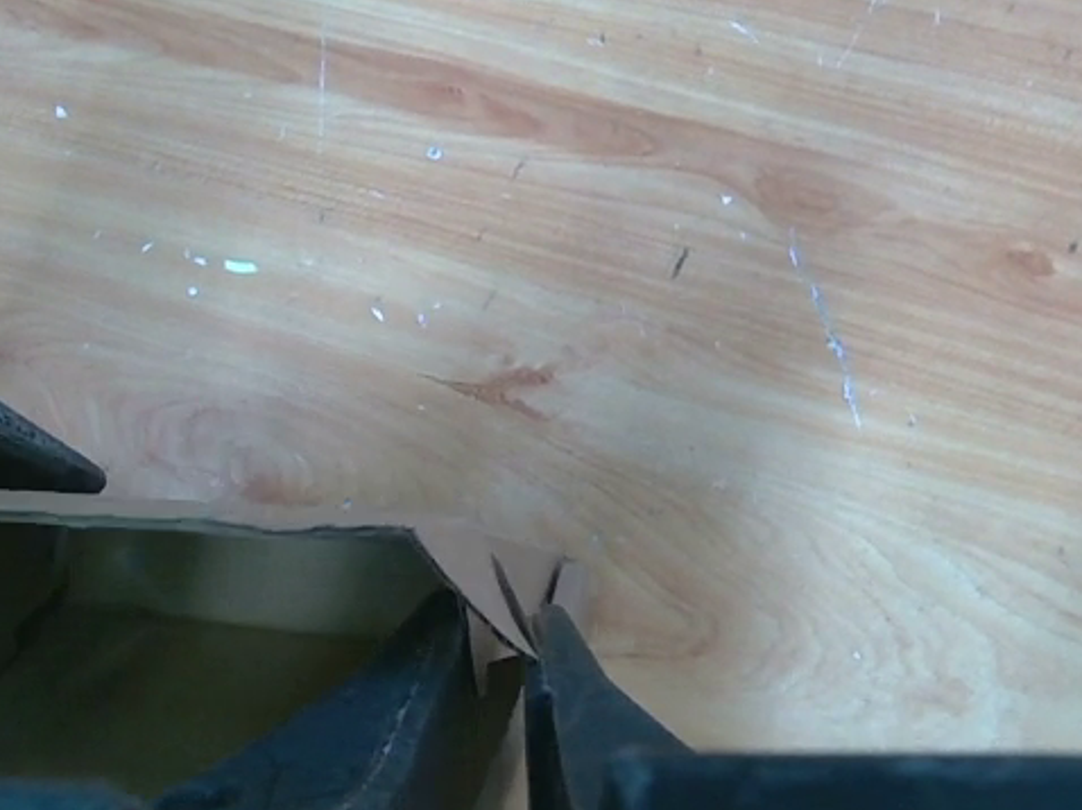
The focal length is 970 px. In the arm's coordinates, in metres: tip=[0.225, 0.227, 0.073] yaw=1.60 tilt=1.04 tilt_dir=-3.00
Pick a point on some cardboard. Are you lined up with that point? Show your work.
Cardboard: at (73, 639)
Spot straight below the gripper: (563, 625)
Error right in the picture ≈ -0.101 m
Error up in the picture ≈ -0.002 m
Picture right, in the arm's axes = (cos(yaw), sin(yaw)) = (cos(1.60), sin(1.60)) = (-0.029, 1.000)
Picture up, in the arm's axes = (-sin(yaw), cos(yaw)) = (-1.000, -0.029)
Move = error right × picture right + error up × picture up = -0.101 × (-0.029, 1.000) + (-0.002) × (-1.000, -0.029) = (0.005, -0.101) m
Goal = tip + move = (0.225, 0.227) + (0.005, -0.101) = (0.230, 0.126) m
Distance to move = √(0.005² + (-0.101)²) = 0.101 m
Lined up (within 0.02 m)? 0.101 ≥ 0.02, so no
